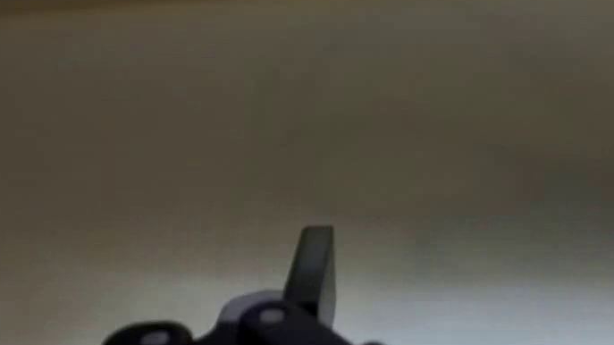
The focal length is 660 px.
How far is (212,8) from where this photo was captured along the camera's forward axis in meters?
0.320

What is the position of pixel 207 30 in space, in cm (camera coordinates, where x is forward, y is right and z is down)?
(30.9, -4.5, -6.5)

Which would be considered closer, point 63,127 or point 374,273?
point 374,273

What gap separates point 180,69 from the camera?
29.9 cm

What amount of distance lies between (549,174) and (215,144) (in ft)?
0.442

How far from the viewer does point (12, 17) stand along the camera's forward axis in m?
0.344

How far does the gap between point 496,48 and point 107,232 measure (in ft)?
0.574

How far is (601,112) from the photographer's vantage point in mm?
244

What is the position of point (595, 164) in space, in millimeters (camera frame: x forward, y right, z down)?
(234, 108, -3)

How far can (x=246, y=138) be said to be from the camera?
27.7 centimetres

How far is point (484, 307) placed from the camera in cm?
21.8

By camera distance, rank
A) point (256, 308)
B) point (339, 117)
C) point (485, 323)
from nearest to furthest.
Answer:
point (256, 308), point (485, 323), point (339, 117)

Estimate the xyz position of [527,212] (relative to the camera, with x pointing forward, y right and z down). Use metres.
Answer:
(0.231, 0.080, 0.015)

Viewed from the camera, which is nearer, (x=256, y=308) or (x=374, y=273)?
(x=256, y=308)

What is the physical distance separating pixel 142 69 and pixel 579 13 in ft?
0.637

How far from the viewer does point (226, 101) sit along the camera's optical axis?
289mm

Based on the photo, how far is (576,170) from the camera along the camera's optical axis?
23.5 cm

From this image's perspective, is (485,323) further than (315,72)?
No

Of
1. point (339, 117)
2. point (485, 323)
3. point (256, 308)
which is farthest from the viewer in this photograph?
point (339, 117)

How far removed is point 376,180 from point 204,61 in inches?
3.96

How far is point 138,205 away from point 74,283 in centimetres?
3.7

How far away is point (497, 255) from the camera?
22.5 cm

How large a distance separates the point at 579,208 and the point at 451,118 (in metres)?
0.062
